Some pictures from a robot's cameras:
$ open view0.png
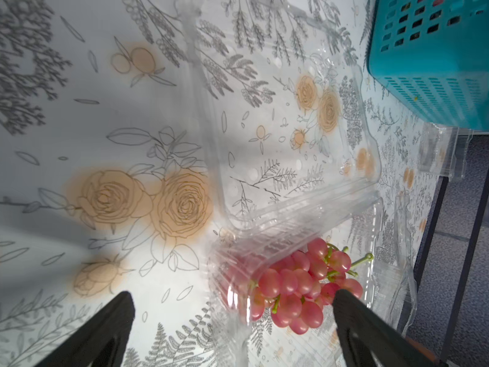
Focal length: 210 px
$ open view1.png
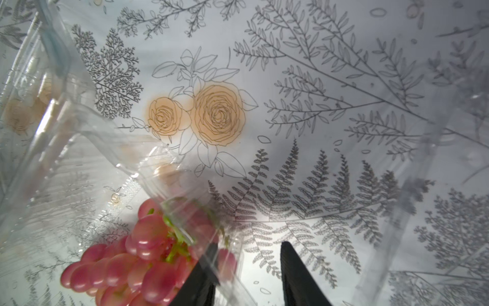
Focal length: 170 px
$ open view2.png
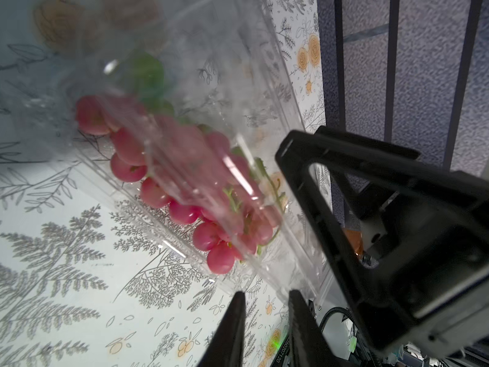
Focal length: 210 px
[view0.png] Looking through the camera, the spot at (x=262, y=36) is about 15 centimetres away.
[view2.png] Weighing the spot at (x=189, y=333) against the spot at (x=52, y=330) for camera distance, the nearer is the spot at (x=52, y=330).
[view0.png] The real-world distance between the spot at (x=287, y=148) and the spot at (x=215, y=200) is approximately 8 centimetres.
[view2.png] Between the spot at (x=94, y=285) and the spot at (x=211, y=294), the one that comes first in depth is the spot at (x=94, y=285).
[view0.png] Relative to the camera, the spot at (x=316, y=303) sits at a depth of 18 centimetres.
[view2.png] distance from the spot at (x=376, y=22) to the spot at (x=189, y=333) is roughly 47 centimetres
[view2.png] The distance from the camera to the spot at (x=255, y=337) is 29 centimetres.
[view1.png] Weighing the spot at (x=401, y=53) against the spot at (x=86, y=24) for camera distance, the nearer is the spot at (x=401, y=53).
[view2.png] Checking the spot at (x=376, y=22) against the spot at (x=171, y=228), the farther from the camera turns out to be the spot at (x=376, y=22).
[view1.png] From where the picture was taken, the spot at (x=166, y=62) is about 12 centimetres away.
